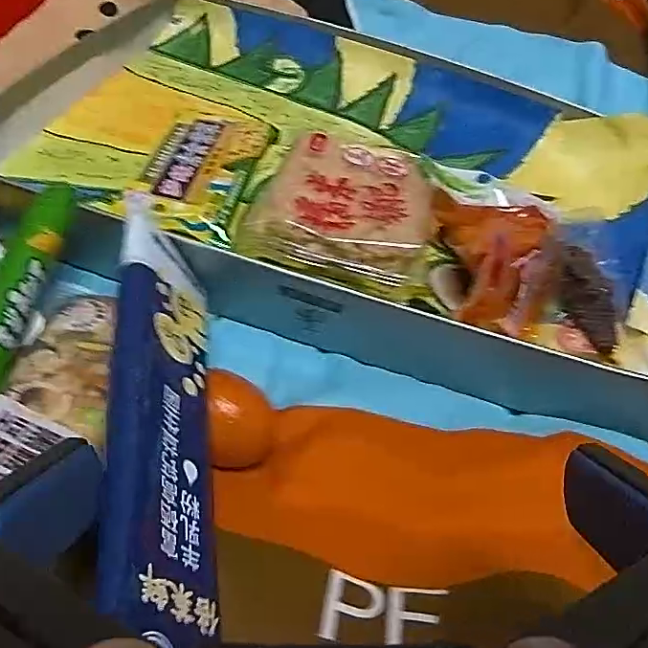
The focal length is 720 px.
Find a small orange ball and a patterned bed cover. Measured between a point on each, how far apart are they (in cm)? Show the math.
Small orange ball: pixel (239, 417), depth ≈ 21.3 cm
Patterned bed cover: pixel (421, 480), depth ≈ 21.3 cm
Gap in the image plane ≈ 5.9 cm
Depth gap = 21.3 − 21.3 = 0.0 cm
Distance = √(gap in the image plane² + depth gap²) = √(5.9² + 0.0²) = 5.9 cm
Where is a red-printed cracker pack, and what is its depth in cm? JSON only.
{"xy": [348, 215], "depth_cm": 30.9}
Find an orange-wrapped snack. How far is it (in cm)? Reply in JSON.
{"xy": [503, 254], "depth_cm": 29.4}
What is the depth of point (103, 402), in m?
0.181
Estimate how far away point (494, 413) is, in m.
0.256
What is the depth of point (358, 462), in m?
0.218
